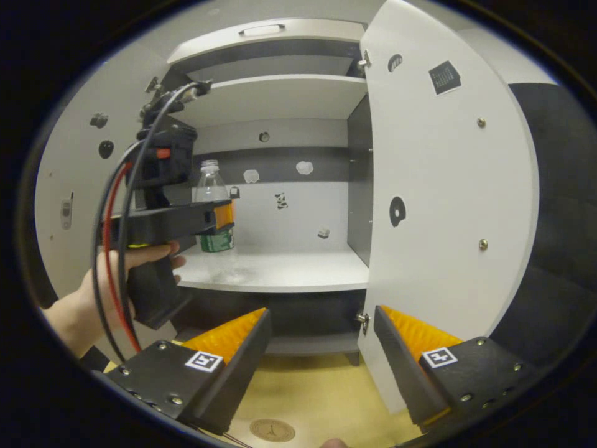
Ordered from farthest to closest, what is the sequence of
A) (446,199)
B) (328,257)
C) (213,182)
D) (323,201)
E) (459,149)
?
(323,201) > (328,257) > (213,182) > (446,199) > (459,149)

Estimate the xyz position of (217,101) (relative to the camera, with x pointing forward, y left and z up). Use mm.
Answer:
(373, 210, 343)

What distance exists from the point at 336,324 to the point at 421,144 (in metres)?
0.53

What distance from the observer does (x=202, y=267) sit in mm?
410

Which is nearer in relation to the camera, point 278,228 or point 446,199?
point 446,199

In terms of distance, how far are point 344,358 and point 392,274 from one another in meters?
0.40

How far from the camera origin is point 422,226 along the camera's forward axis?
186mm

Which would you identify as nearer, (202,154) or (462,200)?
(462,200)

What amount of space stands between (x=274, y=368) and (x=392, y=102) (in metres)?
0.72

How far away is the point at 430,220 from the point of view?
17.2 centimetres

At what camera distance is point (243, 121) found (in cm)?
54.8

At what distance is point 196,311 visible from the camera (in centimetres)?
52.9

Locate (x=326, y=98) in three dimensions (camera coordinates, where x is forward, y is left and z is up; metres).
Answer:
(0.413, -0.061, 0.368)

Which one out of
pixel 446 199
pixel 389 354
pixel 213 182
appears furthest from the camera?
pixel 213 182

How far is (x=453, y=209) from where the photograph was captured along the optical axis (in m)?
0.14

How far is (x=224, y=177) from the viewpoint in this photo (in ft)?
1.88

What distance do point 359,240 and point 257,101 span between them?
48.6 centimetres

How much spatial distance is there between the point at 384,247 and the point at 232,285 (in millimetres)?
275

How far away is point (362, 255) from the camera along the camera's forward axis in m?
0.44

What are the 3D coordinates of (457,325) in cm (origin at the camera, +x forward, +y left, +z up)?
(10.9, -13.6, -10.2)

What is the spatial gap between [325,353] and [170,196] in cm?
61.1

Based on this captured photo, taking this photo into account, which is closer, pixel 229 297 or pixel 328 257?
pixel 328 257

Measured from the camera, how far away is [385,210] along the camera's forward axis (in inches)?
11.11
